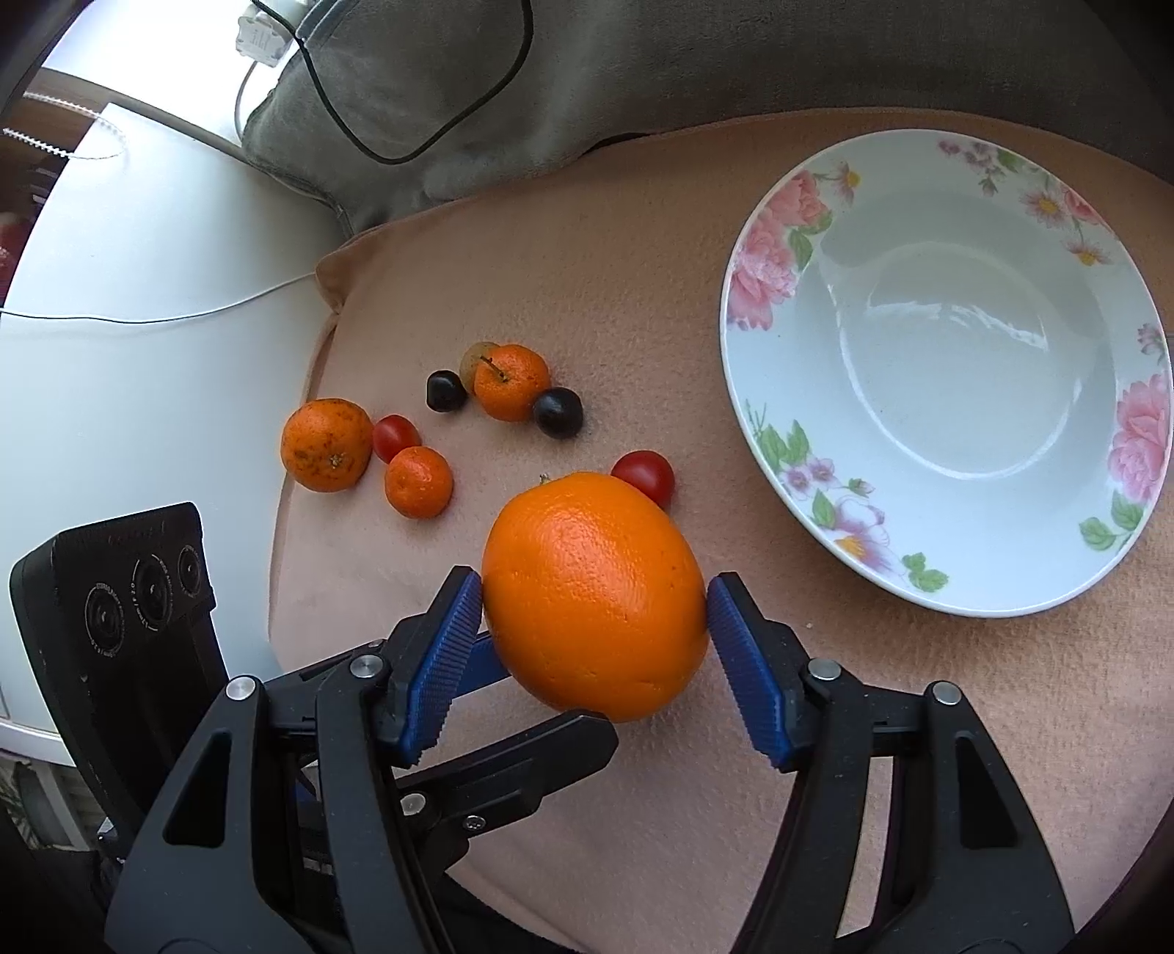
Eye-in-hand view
Prompt: Exceeds 4.6 centimeters in width: the orange located at (588, 574)?
(A) No
(B) Yes
Response: B

Prompt: Give the 3D distance separating the orange located at (588, 574) and the floral plate located at (943, 343).
(A) 14.6 centimeters
(B) 8.3 centimeters
Response: A

